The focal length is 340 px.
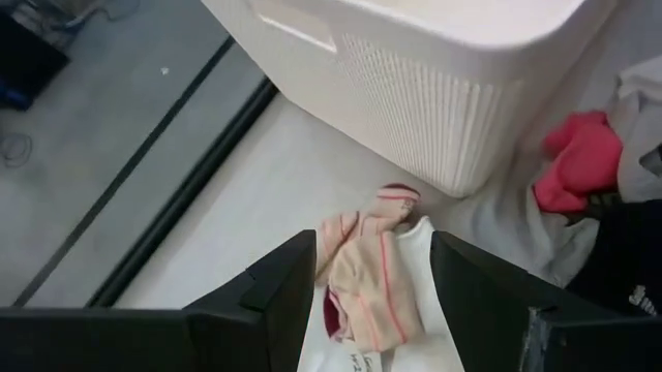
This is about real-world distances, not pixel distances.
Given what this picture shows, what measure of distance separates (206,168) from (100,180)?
1714 millimetres

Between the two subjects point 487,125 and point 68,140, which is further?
point 68,140

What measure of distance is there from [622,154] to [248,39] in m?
0.314

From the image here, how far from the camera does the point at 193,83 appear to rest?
1.818 metres

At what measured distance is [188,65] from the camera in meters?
1.868

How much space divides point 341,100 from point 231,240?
20.1 cm

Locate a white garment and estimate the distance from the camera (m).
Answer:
(420, 300), 0.253 m

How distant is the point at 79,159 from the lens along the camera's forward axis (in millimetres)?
1856

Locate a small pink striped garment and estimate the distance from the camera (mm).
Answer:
(364, 279), 262 mm

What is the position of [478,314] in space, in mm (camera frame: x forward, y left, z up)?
(74, -32, -28)

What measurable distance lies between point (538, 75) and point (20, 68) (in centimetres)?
292.0

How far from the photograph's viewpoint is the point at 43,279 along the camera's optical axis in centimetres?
162.4

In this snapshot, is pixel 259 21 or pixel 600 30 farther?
pixel 600 30

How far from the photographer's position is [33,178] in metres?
1.917

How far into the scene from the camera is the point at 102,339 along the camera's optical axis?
3.6 centimetres

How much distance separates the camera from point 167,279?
37.9 cm

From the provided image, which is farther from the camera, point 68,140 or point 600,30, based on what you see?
point 68,140

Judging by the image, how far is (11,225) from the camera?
1.826 meters

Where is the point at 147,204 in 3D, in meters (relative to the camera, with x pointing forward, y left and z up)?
(1.615, 0.906, -0.073)
